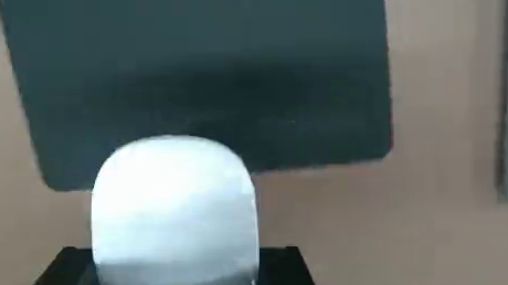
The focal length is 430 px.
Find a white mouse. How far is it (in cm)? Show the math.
Pixel: (173, 199)
Edges: (96, 261), (257, 261)
Span in the image = 257 - 96 = 161 px
Real span ≈ 5.0 cm
Distance from the camera = focal length * real span / span in the image = 430 * 5.0 / 161 = 13.4 cm
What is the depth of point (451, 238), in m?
0.239
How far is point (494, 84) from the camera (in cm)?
21.3
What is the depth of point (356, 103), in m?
0.225
